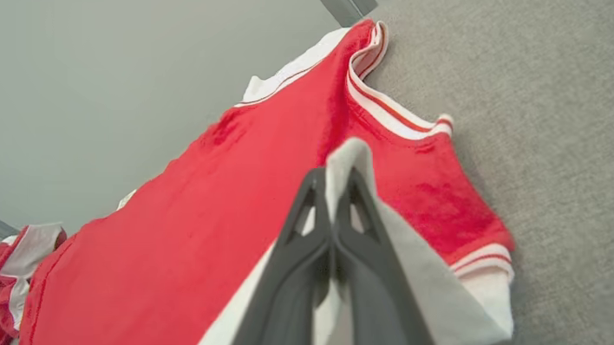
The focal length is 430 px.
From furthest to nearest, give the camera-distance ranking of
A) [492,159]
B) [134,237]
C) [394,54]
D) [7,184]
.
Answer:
[7,184], [134,237], [394,54], [492,159]

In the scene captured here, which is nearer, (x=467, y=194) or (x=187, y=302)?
(x=467, y=194)

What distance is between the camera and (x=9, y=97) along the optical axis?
2.572 feet

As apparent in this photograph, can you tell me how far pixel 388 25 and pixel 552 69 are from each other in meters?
0.16

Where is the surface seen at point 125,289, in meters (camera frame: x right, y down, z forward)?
(-0.130, 0.084, 0.313)

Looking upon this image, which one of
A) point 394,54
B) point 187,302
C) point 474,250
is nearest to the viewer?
point 474,250

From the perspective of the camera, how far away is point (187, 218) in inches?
12.57

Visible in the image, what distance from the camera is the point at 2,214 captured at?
0.98 meters

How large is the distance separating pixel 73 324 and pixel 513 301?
319mm

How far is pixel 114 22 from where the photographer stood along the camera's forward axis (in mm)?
689

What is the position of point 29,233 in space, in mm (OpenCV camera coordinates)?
(-312, 69, 486)

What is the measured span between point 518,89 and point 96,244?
376 mm

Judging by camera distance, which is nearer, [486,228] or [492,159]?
[486,228]

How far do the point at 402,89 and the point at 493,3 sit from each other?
0.248 ft

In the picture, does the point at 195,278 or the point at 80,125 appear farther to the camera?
the point at 80,125

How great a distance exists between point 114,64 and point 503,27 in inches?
26.83

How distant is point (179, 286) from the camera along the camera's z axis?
0.888ft

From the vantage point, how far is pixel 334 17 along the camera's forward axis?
2.203 ft

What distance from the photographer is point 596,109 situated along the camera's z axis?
0.16 m

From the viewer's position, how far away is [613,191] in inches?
5.66

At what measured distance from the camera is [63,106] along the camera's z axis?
792 millimetres

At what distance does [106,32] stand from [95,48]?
1.50 inches

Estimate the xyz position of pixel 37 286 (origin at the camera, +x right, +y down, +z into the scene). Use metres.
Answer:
(-0.262, 0.111, 0.422)
